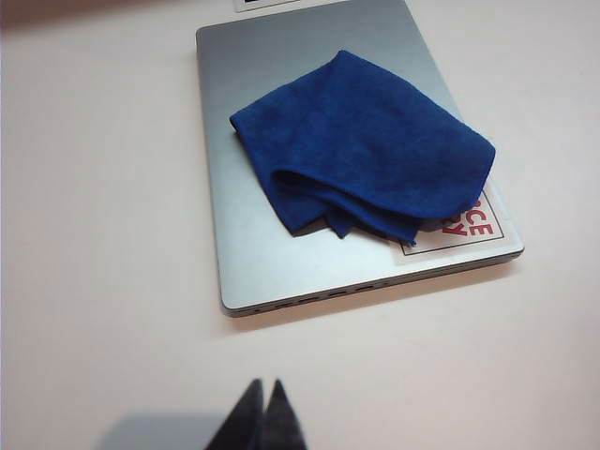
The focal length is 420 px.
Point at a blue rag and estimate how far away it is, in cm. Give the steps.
Pixel: (366, 141)
Opposite edges: (273, 208), (443, 108)
Size in pixels = √((443 − 273)² + (208 − 108)²) = 197 px
True size ≈ 16.2 cm
Distance from the camera = focal length × true size ÷ size in pixels = 420 × 16.2 ÷ 197 = 34.5 cm
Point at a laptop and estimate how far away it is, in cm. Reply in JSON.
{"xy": [254, 235], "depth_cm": 33.5}
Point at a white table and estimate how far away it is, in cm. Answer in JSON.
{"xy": [95, 282], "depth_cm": 34.9}
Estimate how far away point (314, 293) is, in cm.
31.1
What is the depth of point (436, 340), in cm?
30.5
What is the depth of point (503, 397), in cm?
28.4
